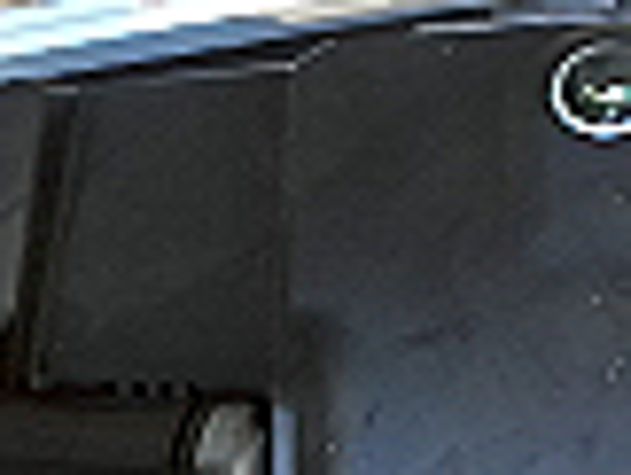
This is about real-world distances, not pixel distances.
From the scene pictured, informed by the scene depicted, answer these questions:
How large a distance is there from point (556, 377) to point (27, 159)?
0.369 metres

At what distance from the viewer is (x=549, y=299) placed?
39.8 centimetres

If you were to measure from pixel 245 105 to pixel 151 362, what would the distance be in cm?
20.0

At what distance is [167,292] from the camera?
455mm

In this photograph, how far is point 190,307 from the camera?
44.9 cm

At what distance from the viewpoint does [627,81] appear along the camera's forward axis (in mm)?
417

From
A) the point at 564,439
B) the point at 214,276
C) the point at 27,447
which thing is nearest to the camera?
the point at 27,447

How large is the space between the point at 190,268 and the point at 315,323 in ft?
0.339

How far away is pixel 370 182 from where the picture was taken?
1.422ft

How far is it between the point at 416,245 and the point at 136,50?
0.442 meters

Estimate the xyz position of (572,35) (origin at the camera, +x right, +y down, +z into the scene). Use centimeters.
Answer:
(14.3, -11.5, 43.8)

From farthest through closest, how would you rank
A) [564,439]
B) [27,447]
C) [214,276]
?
[214,276] > [564,439] > [27,447]

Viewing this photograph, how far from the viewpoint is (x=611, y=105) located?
414 millimetres

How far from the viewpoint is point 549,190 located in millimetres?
417

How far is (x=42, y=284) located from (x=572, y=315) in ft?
1.096

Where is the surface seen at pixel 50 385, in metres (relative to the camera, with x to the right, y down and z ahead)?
(-0.180, 0.101, 0.437)

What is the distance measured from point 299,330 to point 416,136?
0.138m

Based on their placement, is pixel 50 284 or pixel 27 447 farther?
pixel 50 284

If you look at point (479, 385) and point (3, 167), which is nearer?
point (479, 385)

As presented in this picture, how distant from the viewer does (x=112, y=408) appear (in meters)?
0.343

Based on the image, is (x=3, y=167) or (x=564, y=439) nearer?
(x=564, y=439)

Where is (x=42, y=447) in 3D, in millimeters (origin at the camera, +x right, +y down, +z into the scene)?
(-137, 106, 319)

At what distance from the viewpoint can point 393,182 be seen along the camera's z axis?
431 mm
